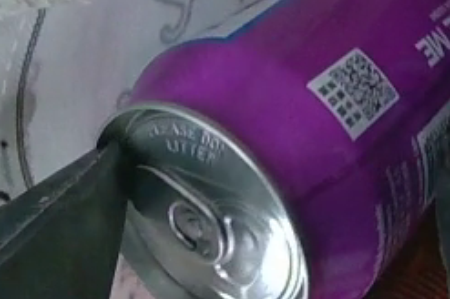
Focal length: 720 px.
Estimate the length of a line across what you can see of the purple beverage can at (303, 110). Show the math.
Actual size ≈ 6.0 cm
Endpoints: (249, 7), (386, 266)
Size in pixels = √((386 − 249)² + (266 − 7)²) = 293 px
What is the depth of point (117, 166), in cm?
13.9
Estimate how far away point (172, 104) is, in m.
0.132
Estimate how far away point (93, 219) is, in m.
0.124
